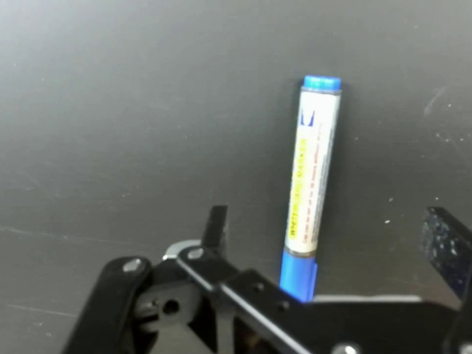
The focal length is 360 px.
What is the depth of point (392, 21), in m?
0.17
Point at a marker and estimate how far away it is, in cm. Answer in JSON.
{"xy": [320, 95], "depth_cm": 16.2}
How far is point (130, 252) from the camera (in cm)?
21.9
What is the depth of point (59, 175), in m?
0.20
